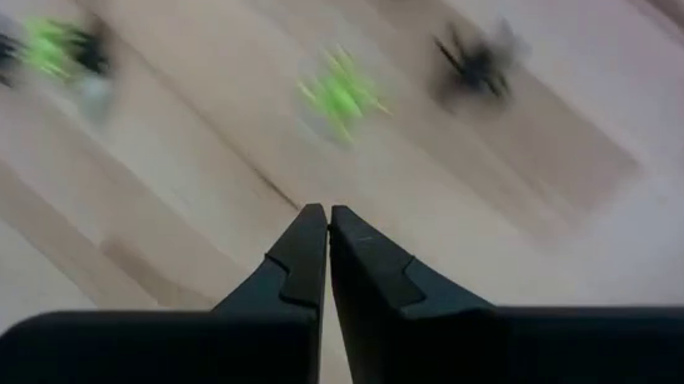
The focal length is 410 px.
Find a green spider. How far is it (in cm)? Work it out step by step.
Pixel: (340, 94)
Edge pixels: (323, 113), (365, 77)
Span in pixels = sqrt((365 - 323)^2 + (113 - 77)^2) = 55 px
Actual span ≈ 2.0 cm
Distance from the camera = focal length * actual span / span in pixels = 410 * 2.0 / 55 = 14.9 cm
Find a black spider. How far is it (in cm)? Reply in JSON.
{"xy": [479, 61], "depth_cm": 13.9}
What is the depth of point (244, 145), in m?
0.166
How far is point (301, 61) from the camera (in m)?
0.154
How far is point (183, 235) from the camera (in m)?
0.182
